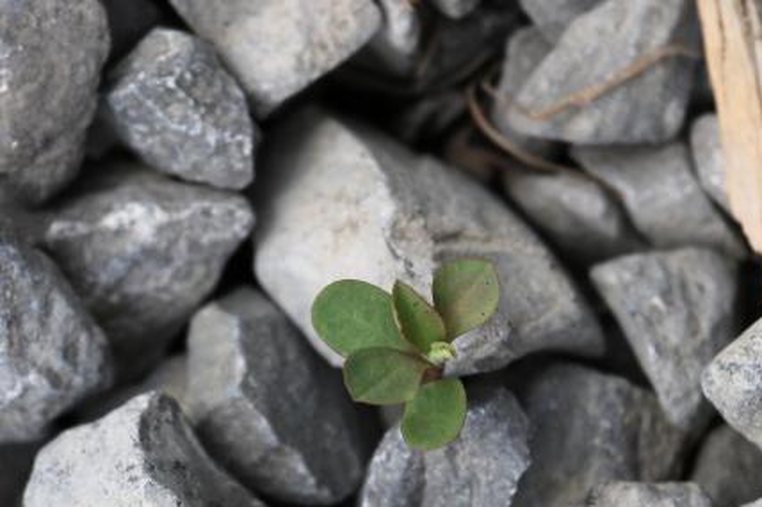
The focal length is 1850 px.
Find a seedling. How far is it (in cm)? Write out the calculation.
Position in the image: (408, 344)
Edge pixels: (406, 442), (440, 267)
Span in pixels = sqrt((440 - 406)**2 + (442 - 267)**2) = 178 px
True span ~ 2.3 cm
Distance from the camera = focal length * true span / span in pixels = 1850 * 2.3 / 178 = 23.9 cm
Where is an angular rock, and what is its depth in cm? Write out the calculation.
Position in the image: (405, 237)
Edge pixels: (262, 173), (600, 333)
Span in pixels = sqrt((600 - 262)**2 + (333 - 173)**2) = 374 px
True span ~ 5.2 cm
Distance from the camera = focal length * true span / span in pixels = 1850 * 5.2 / 374 = 25.7 cm
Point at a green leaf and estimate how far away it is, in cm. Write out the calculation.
Position in the image: (355, 317)
Edge pixels: (314, 303), (408, 346)
Span in pixels = sqrt((408 - 314)**2 + (346 - 303)**2) = 103 px
True span ~ 1.3 cm
Distance from the camera = focal length * true span / span in pixels = 1850 * 1.3 / 103 = 23.3 cm
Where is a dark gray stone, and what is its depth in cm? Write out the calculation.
Position in the image: (182, 111)
Edge pixels: (132, 52), (246, 184)
Span in pixels = sqrt((246 - 132)**2 + (184 - 52)**2) = 174 px
True span ~ 2.4 cm
Distance from the camera = focal length * true span / span in pixels = 1850 * 2.4 / 174 = 25.5 cm
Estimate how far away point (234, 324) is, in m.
0.257
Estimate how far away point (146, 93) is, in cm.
25.0
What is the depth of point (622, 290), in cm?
26.0
